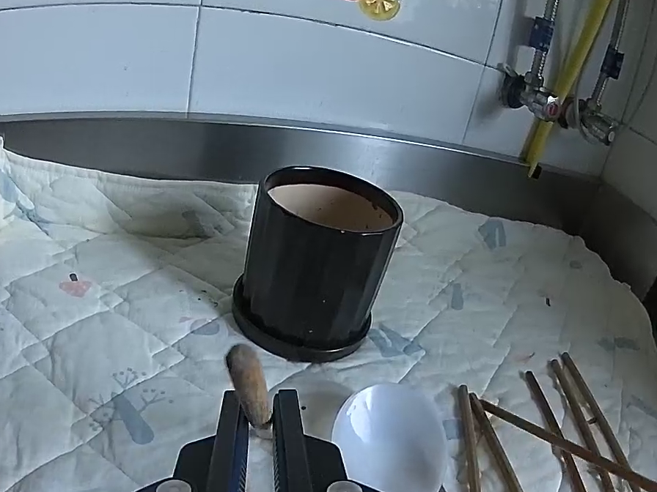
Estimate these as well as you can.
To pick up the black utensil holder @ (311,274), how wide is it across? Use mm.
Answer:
100
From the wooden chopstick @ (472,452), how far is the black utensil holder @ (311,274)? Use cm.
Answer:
16.7
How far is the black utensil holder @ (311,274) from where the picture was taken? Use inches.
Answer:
11.6
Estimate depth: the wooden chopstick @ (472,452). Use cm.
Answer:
27.3
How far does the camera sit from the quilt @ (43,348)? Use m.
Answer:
0.294
